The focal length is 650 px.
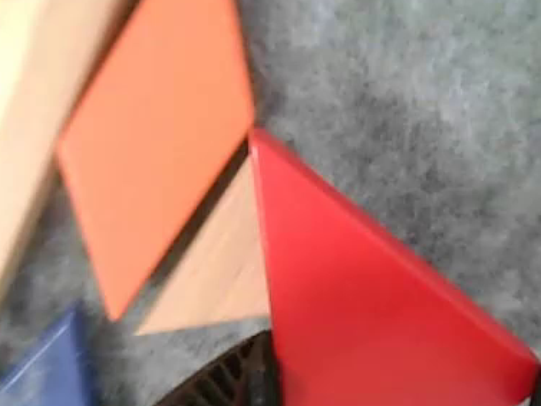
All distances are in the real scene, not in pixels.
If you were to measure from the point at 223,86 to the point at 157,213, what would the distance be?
2.6 centimetres

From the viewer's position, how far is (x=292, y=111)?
12.3 centimetres

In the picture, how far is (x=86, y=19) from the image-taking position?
11.2 centimetres

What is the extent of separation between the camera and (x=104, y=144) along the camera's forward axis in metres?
0.119

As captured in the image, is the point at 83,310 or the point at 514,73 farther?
the point at 83,310

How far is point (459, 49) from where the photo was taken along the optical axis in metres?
0.118

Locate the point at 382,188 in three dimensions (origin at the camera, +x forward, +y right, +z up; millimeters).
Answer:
(127, 22, 3)

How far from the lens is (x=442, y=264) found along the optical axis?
0.131 metres

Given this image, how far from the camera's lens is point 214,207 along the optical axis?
0.128m

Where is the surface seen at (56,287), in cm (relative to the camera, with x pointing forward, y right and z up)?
(13.7, -4.4, -1.8)

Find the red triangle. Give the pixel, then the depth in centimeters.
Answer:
(363, 370), 11.6 centimeters

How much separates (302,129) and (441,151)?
0.027m

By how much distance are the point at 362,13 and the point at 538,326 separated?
74 millimetres

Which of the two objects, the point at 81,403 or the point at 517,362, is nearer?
the point at 517,362

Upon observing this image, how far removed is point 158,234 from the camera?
0.124 metres

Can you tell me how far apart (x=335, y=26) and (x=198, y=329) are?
0.222 ft

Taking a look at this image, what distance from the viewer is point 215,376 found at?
11.0 centimetres

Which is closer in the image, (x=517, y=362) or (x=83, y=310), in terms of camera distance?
(x=517, y=362)
